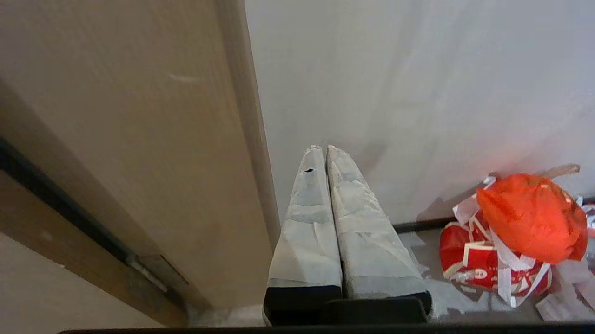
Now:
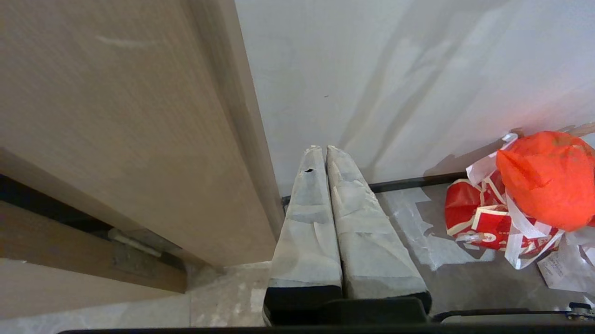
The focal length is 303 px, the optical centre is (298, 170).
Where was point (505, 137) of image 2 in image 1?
[485, 180]
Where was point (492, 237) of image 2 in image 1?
[484, 273]
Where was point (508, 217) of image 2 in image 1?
[495, 251]
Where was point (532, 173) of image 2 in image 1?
[508, 207]
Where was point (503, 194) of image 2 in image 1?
[488, 230]
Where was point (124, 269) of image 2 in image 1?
[135, 296]
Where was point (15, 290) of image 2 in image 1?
[35, 310]
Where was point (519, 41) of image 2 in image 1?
[474, 94]
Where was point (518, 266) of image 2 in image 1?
[513, 304]
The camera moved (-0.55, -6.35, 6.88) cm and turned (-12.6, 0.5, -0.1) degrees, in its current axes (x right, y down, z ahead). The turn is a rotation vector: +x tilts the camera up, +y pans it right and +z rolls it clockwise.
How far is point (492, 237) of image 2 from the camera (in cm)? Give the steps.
Same point in image 1: (484, 273)
Lens distortion: small
With the camera's turn undone = (484, 273) rotated by (12.6, -0.5, 0.1) degrees = (472, 203)
Shift in y = 203 - 237 = -34 px
Pixels from centre = 203 - 170 = 33 px
Depth = (focal length * move down - pixels from centre * move ahead) / shift = (303 * (-6.35) - 33 * 6.88) / (-34) = (-1924.05 - 227.04) / (-34) = -2151.09 / (-34) = 63.3 cm
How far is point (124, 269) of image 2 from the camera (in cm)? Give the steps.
Same point in image 1: (135, 296)
Lens distortion: small
With the camera's turn undone = (135, 296) rotated by (12.6, -0.5, 0.1) degrees = (142, 223)
Shift in y = 223 - 269 = -46 px
Pixels from centre = 223 - 170 = 53 px
Depth = (focal length * move down - pixels from centre * move ahead) / shift = (303 * (-6.35) - 53 * 6.88) / (-46) = (-1924.05 - 364.64) / (-46) = -2288.69 / (-46) = 49.8 cm
